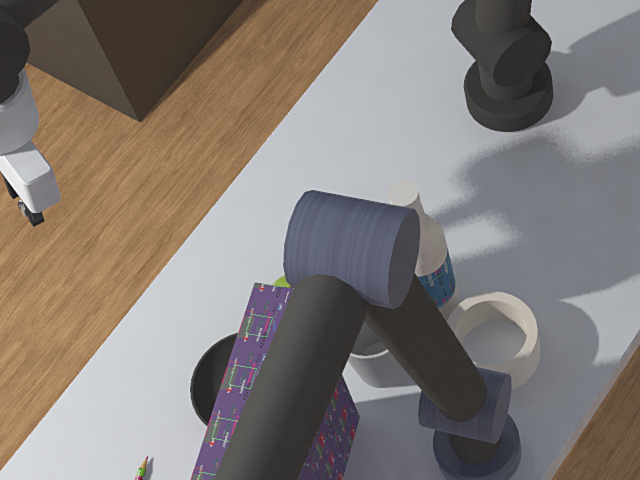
<question>Which is closer: the spot at (242, 393), the spot at (208, 416)? Reply in plain English.</question>
<answer>Pretty sure it's the spot at (242, 393).</answer>
<question>From the camera's point of view, is the spot at (453, 315) more than 3 m away? (yes/no)</question>
<answer>no</answer>
<question>depth of the spot at (497, 120)
Reply in plain English.</question>
<answer>Depth: 1.72 m.</answer>
<question>The spot at (451, 423) closer than the spot at (487, 49)? (yes/no)</question>
<answer>yes</answer>
<question>Looking at this photo, what's the depth of the spot at (451, 5)? Reply in plain English.</question>
<answer>That's 1.85 m.</answer>
<question>I'm wondering how far the spot at (487, 49) is from the spot at (451, 423). Reply in plain English.</question>
<answer>roughly 0.44 m</answer>
